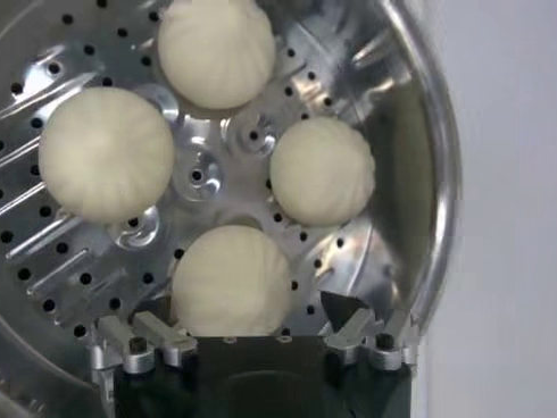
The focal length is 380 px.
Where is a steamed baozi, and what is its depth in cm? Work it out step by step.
Location: (105, 152)
Opposite edges: (46, 125), (167, 185)
Size in the image = sqrt((167 - 46)**2 + (185 - 125)**2) = 135 px
Real size ~ 7.0 cm
Distance from the camera = focal length * real size / size in the image = 380 * 7.0 / 135 = 19.7 cm
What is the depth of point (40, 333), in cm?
21.0
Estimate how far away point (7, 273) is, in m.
0.21
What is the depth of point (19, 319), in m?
0.21
